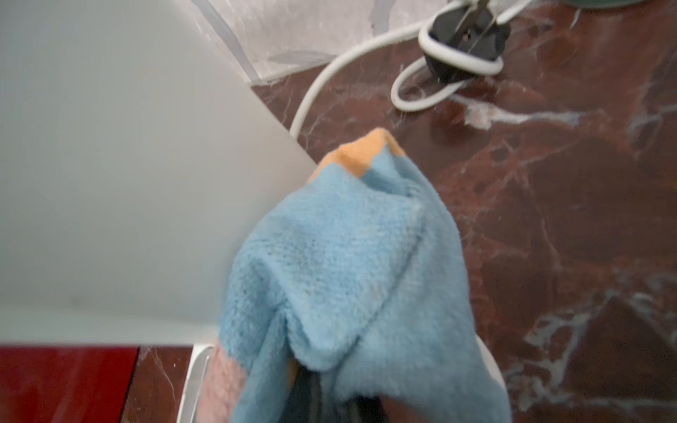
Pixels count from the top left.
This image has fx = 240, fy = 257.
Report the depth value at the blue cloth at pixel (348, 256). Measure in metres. Roughly 0.066 metres
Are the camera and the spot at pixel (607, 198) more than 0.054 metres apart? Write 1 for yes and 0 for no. 1
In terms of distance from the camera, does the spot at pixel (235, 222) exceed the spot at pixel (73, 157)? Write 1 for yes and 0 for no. 1
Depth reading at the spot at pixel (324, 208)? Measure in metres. Roughly 0.072 metres
